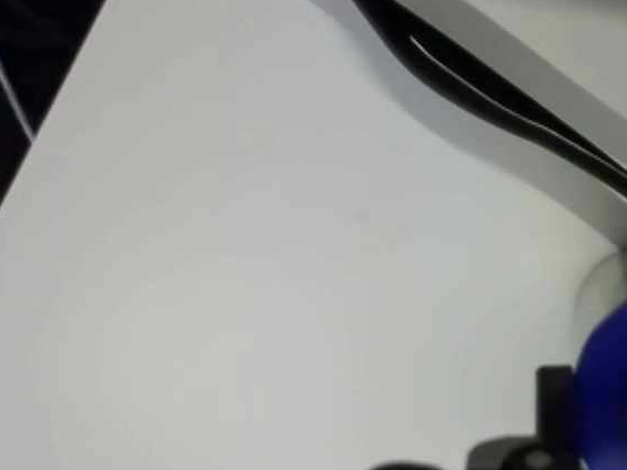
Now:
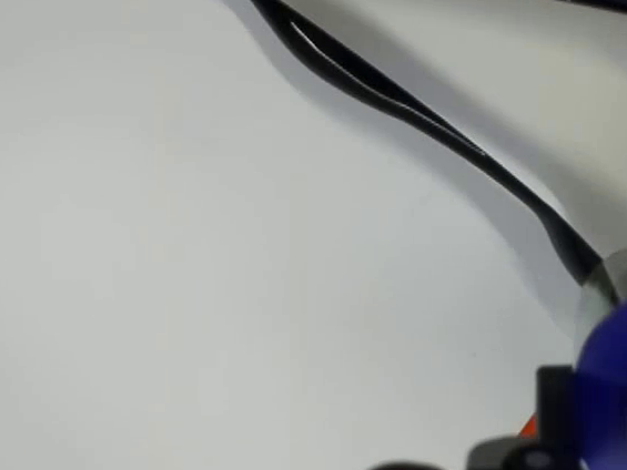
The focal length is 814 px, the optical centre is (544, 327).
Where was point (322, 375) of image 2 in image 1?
hidden
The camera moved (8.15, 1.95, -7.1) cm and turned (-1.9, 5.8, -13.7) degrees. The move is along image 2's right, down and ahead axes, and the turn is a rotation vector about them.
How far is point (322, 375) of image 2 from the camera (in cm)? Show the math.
Match in image 1: hidden, so can't triangulate
Estimated depth ≈ 38.4 cm
